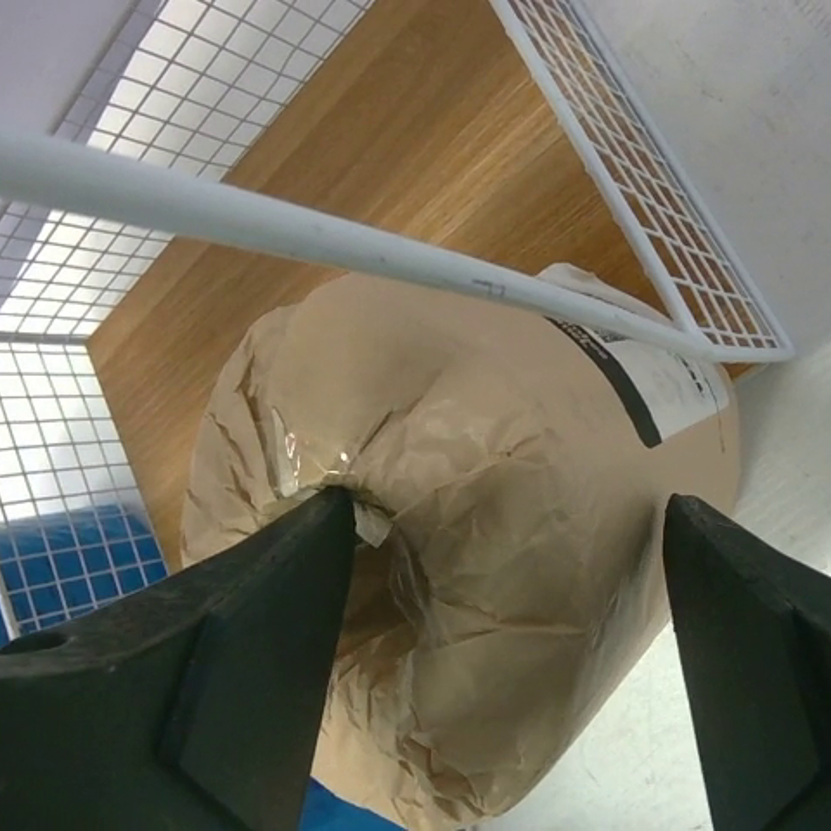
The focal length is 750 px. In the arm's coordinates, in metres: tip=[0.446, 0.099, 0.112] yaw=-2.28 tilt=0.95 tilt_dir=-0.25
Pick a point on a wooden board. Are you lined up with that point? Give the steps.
Wooden board: at (383, 156)
Going straight down, the gripper lands at: (507, 506)
Error right in the picture: about -0.112 m
Error up in the picture: about 0.106 m
Picture right, in the arm's axes = (cos(yaw), sin(yaw)) = (cos(-2.28), sin(-2.28)) = (-0.651, -0.759)
Picture up, in the arm's axes = (-sin(yaw), cos(yaw)) = (0.759, -0.651)
Move = error right * picture right + error up * picture up = -0.112 * (-0.651, -0.759) + 0.106 * (0.759, -0.651) = (0.153, 0.016) m
New position = tip + move = (0.446, 0.099) + (0.153, 0.016) = (0.599, 0.115) m
Length of the move = sqrt(0.153^2 + 0.016^2) = 0.154 m
Lined up (within 0.02 m)? 0.154 >= 0.02, so no
